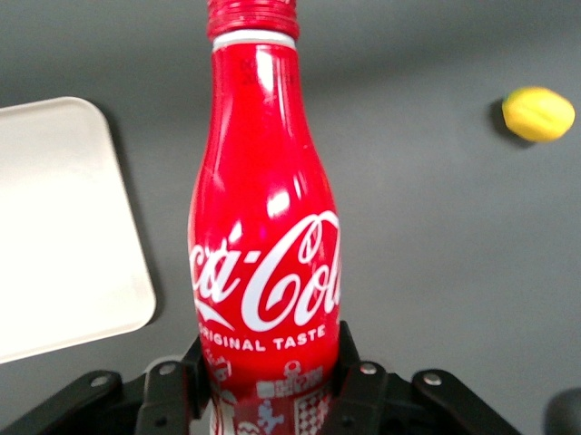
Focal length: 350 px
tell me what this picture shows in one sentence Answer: a red coca-cola bottle sits at a black gripper over a grey surface, with a pale tray on the left and a small yellow lemon-like object on the right.
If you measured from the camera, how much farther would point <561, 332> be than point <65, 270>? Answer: That's about 87 mm.
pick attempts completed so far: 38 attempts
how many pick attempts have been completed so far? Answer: 38 attempts
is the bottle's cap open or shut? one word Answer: shut
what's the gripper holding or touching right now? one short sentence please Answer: it looks like it's holding a red coca-cola bottle between its black fingers.
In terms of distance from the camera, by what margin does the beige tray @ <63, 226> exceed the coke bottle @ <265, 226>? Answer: The beige tray @ <63, 226> is 297 mm farther back.
